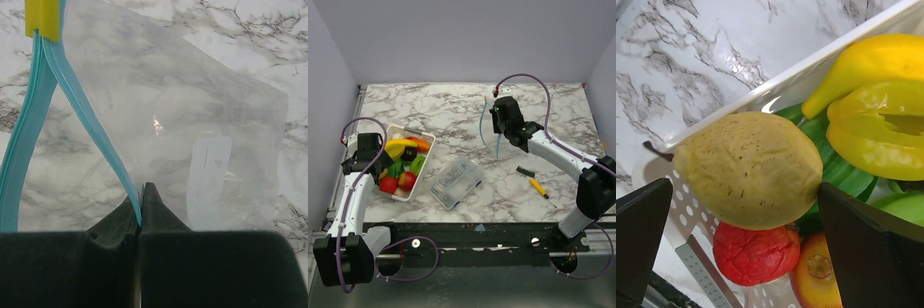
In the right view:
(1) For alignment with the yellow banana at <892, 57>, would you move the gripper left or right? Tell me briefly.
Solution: Right, that's it.
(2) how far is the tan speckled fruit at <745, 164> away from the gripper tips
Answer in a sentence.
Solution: Distance is 2.8 centimeters.
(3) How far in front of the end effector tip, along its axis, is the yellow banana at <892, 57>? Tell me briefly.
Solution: Roughly 5.8 centimeters.
